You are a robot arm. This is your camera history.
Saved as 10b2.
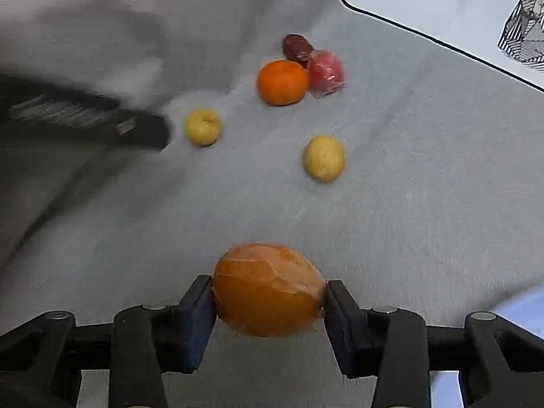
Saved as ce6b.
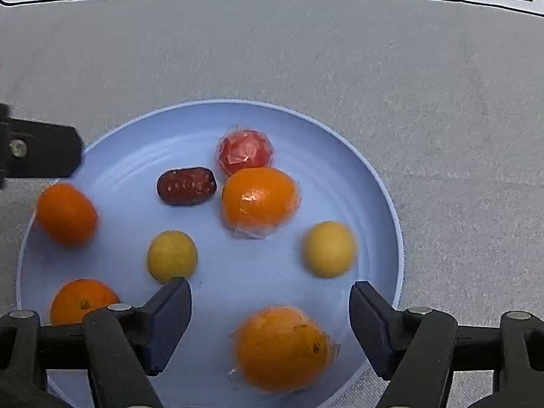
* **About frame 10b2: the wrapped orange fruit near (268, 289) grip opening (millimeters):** 33
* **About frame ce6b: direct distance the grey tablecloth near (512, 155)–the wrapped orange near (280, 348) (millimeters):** 199
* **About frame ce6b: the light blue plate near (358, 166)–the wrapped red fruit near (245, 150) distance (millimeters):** 61
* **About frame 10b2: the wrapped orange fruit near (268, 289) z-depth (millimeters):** 127
